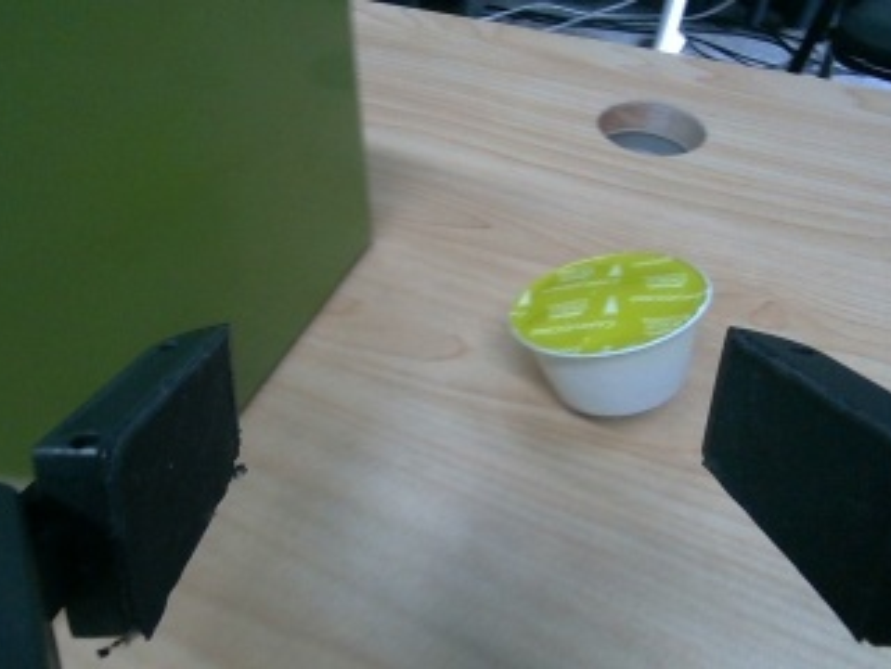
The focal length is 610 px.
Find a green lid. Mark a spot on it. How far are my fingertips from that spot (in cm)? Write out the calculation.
Where the fingertips would meet: at (459, 369), depth ≈ 11.2 cm
Green lid: at (605, 305), depth ≈ 16.5 cm
Forward = object depth − fingertip depth = 16.5 − 11.2 = 5.3 cm
Right of the fingertips ≈ 4.4 cm
Down from the fingertips ≈ -1.4 cm
Straight-line distance = √(forward² + right² + down²) = √(5.3² + 4.4² + (-1.4)²) = 7.0 cm
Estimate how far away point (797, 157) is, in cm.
27.0
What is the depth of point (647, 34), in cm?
170.0
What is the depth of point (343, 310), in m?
0.215
